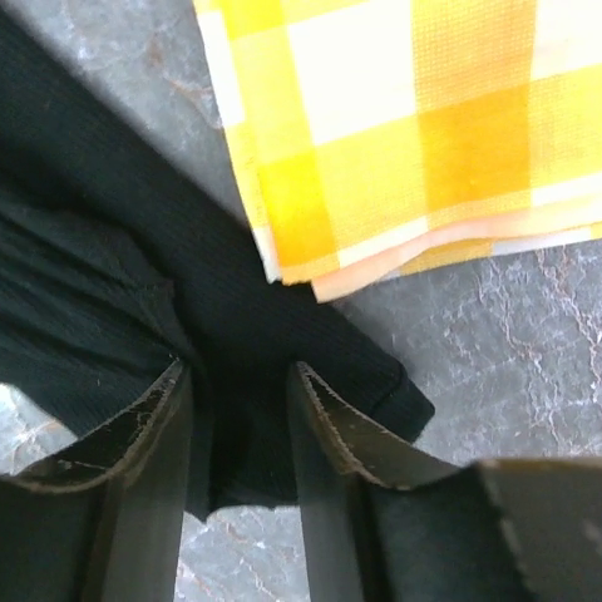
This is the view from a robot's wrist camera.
whats the distance to the black cloth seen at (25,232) from the gripper fingers 7.1 cm
